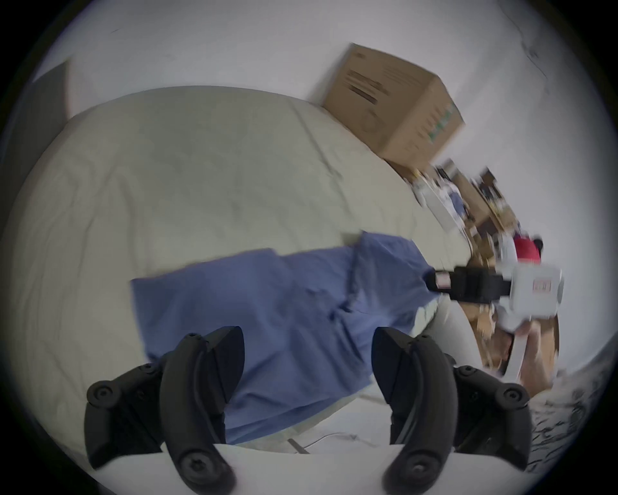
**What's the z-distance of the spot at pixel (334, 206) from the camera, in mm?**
355mm.

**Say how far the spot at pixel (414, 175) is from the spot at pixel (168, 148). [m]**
1.08m.

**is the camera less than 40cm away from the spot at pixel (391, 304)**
Yes.

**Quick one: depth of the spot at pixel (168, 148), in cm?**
26cm.

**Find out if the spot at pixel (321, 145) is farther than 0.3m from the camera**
Yes.

